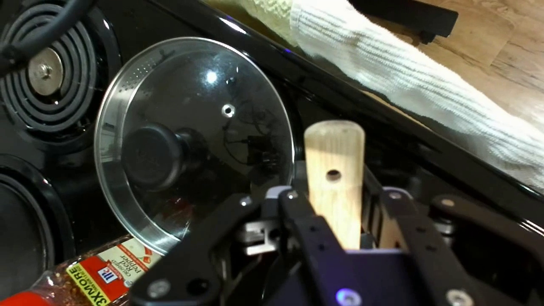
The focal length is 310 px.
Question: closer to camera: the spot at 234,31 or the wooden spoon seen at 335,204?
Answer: The wooden spoon seen at 335,204

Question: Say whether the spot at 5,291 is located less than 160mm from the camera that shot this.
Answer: No

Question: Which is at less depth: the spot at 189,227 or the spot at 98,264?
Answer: The spot at 98,264

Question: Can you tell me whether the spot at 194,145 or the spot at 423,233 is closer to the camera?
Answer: The spot at 423,233

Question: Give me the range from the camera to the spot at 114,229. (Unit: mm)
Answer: 363mm

